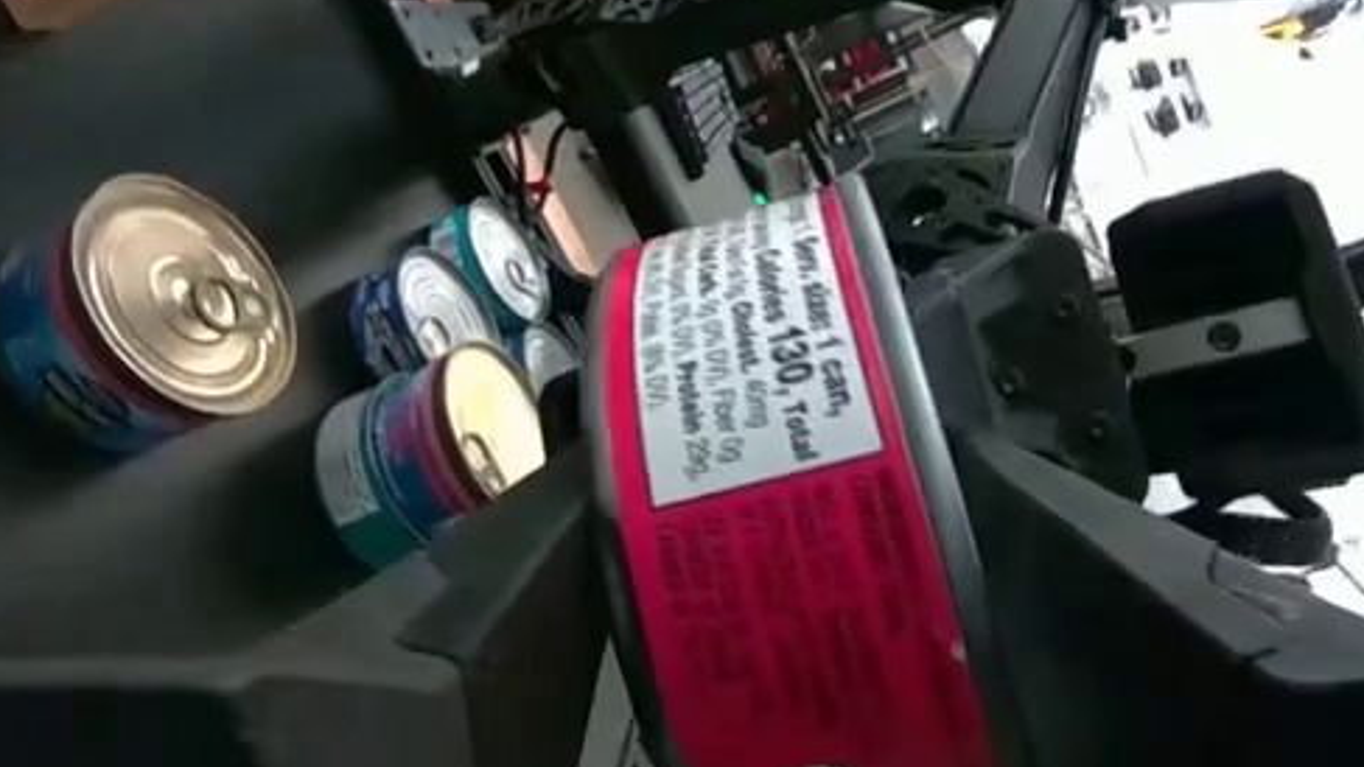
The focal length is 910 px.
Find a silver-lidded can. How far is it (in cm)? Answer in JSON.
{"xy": [135, 306], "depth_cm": 27.9}
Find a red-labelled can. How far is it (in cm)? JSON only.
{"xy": [791, 544], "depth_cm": 8.3}
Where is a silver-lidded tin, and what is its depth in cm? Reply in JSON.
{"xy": [424, 317], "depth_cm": 45.4}
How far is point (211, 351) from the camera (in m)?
0.301
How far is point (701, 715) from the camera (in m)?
0.082
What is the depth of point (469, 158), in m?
0.640
